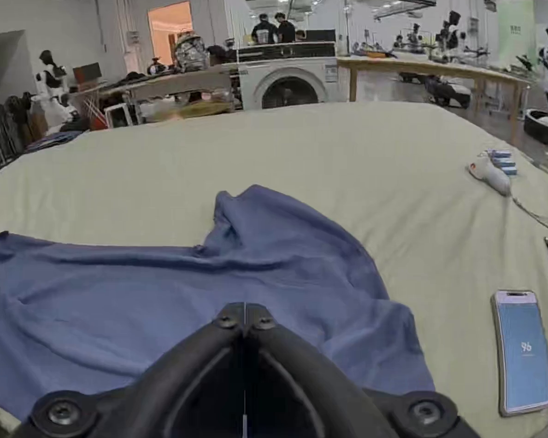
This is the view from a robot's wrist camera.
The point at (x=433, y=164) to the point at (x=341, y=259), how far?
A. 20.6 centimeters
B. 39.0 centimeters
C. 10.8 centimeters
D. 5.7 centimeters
B
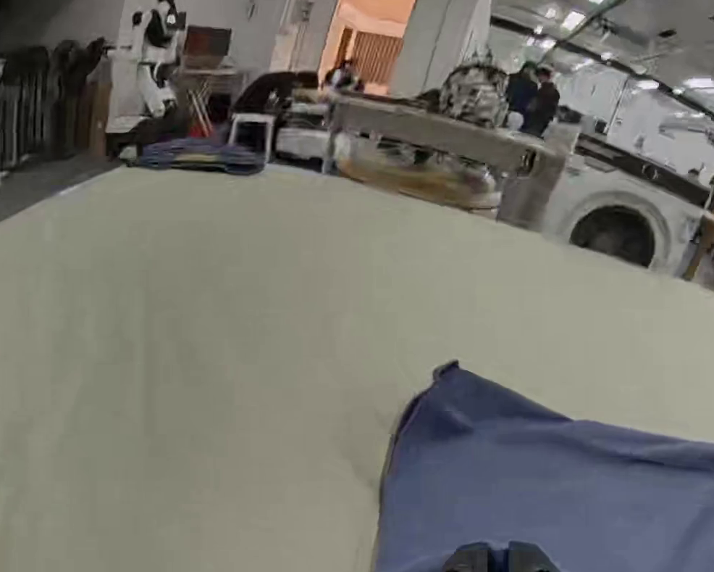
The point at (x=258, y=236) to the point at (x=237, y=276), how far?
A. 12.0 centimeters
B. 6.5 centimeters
A
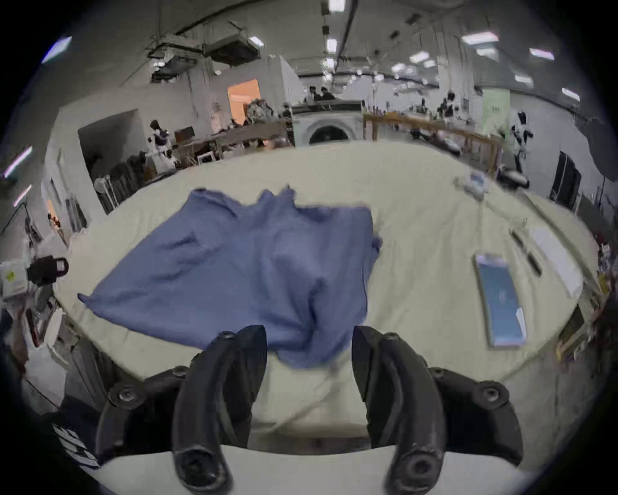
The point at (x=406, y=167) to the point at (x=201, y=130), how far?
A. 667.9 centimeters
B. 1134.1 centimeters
A
